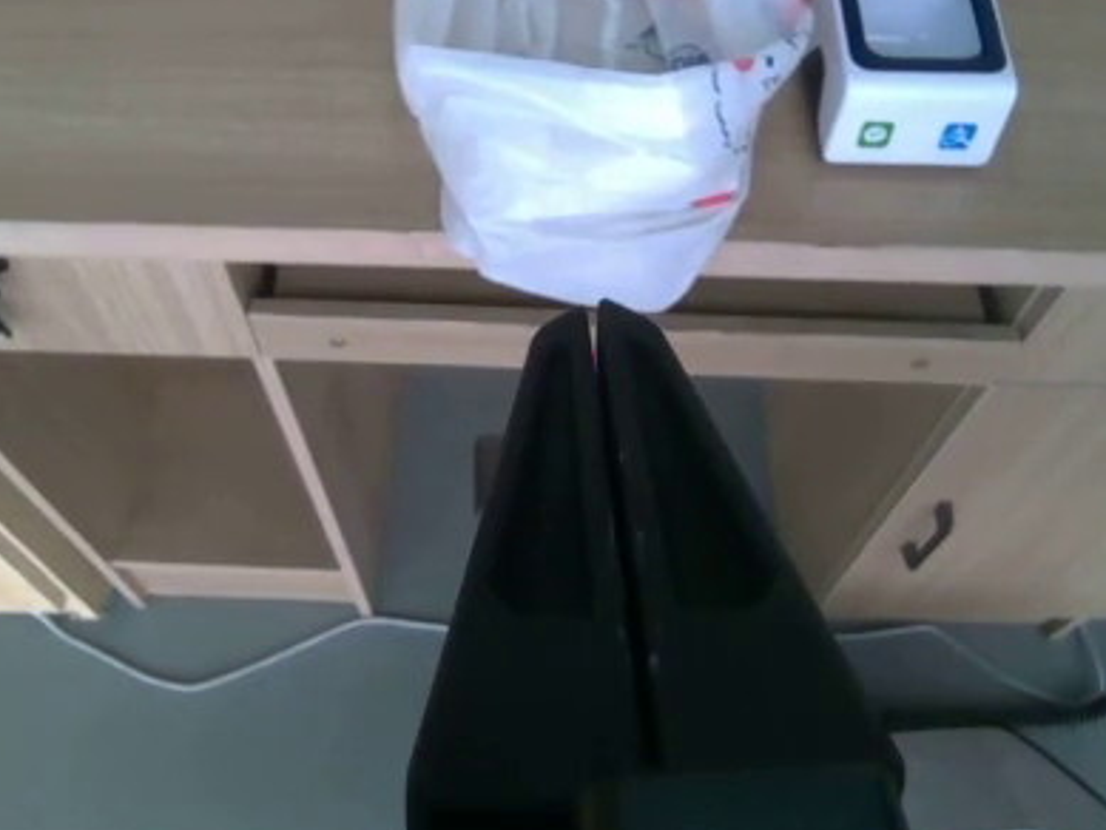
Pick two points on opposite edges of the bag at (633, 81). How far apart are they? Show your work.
Real size ≈ 19.5 cm
Edges: (402, 81), (783, 81)
Size in pixels = 783 - 402 = 381 px
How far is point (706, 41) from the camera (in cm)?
58.1
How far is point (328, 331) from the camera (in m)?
0.632
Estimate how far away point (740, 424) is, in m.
1.265
